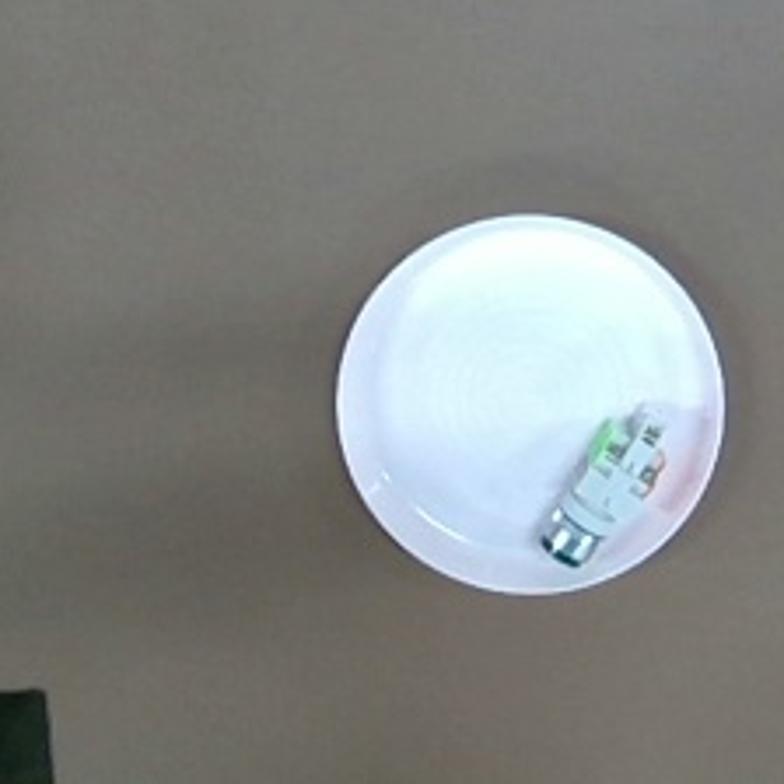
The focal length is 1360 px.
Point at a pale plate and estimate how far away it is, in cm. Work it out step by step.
Position in the image: (526, 327)
Endpoints: (337, 406), (722, 406)
Apparent span = 722 - 337 = 385 px
Real span ≈ 18.3 cm
Depth = focal length * real span / apparent span = 1360 * 18.3 / 385 = 64.6 cm
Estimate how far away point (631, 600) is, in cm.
67.0
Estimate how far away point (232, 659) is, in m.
0.679
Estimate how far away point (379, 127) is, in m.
0.648
